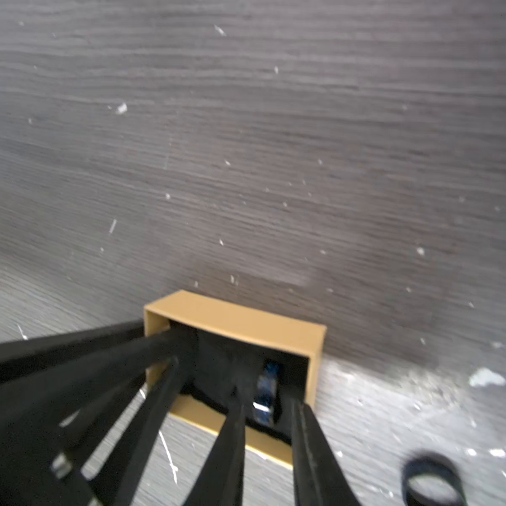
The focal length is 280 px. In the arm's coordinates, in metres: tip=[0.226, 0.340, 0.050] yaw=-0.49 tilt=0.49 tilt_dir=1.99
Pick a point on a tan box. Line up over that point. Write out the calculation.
Tan box: pixel (257, 327)
Where the gripper would land: (305, 369)
Offset right in the picture ≈ -0.018 m
Offset up in the picture ≈ 0.019 m
Picture right, in the arm's axes = (cos(yaw), sin(yaw)) = (cos(-0.49), sin(-0.49)) = (0.882, -0.471)
Picture up, in the arm's axes = (-sin(yaw), cos(yaw)) = (0.471, 0.882)
Move = offset right · picture right + offset up · picture up = -0.018 · (0.882, -0.471) + 0.019 · (0.471, 0.882) = (-0.007, 0.025) m
Goal = tip + move = (0.226, 0.340) + (-0.007, 0.025) = (0.219, 0.365) m
Distance to move = √((-0.007)² + 0.025²) = 0.026 m
Already lined up (within 0.02 m)? 0.026 ≥ 0.02, so no
